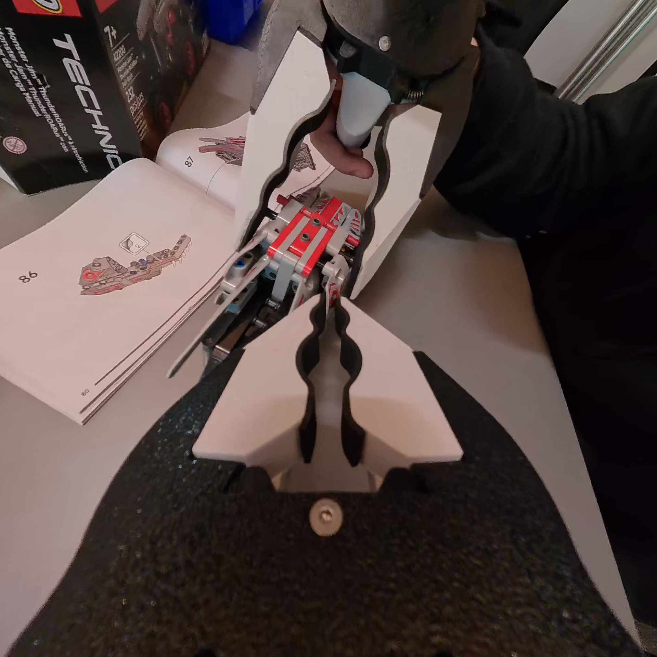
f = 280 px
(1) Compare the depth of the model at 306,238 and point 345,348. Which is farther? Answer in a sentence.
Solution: Out of the model at 306,238 and point 345,348, the one further from the camera is the model at 306,238.
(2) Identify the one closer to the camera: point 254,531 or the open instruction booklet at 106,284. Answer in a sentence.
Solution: From the camera's viewpoint, the closer of point 254,531 and the open instruction booklet at 106,284 is point 254,531.
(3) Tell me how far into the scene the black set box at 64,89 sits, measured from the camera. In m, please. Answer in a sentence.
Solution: The depth of the black set box at 64,89 is 0.185 metres.
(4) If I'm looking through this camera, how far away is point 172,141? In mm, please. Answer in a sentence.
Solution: Seen from the camera, point 172,141 lies at a depth of 256 millimetres.
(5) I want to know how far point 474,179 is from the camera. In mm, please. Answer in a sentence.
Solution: Along the camera's viewing axis, point 474,179 is 285 millimetres out.
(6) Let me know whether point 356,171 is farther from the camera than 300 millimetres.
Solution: No.
